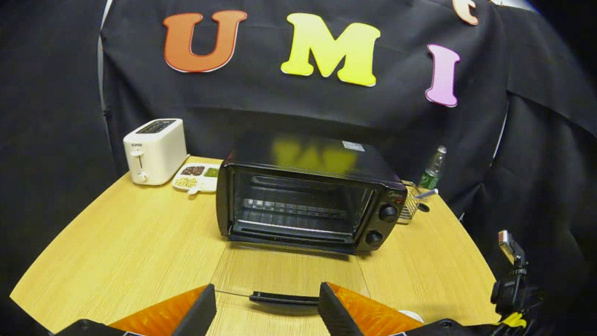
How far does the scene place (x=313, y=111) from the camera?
757 millimetres

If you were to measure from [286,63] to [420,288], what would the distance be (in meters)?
0.788

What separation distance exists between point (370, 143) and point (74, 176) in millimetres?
1094

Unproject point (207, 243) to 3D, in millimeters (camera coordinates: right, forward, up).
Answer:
(-171, 394, -160)

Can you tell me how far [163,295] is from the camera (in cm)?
26.4

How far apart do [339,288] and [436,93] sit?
0.871m

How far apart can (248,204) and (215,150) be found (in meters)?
0.407

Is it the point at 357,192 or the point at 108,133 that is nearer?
the point at 357,192

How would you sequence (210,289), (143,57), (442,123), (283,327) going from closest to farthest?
(210,289) → (283,327) → (143,57) → (442,123)

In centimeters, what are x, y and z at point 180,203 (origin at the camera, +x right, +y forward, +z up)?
(-27.2, 48.2, -9.0)

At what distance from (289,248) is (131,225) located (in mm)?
338

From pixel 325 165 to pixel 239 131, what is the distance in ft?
1.543

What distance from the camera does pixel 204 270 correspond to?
0.335 metres

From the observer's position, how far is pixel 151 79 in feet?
2.097

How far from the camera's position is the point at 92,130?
1.930 feet

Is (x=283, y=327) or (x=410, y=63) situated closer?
(x=283, y=327)

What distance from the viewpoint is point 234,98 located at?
0.723 meters

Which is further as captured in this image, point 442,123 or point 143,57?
point 442,123

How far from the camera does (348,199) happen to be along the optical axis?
1.577ft

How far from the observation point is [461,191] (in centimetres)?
87.9

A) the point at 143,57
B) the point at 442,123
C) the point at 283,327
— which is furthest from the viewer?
the point at 442,123

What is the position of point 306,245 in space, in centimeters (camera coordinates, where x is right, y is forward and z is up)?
(1.7, 41.0, -16.3)

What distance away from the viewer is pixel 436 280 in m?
0.370
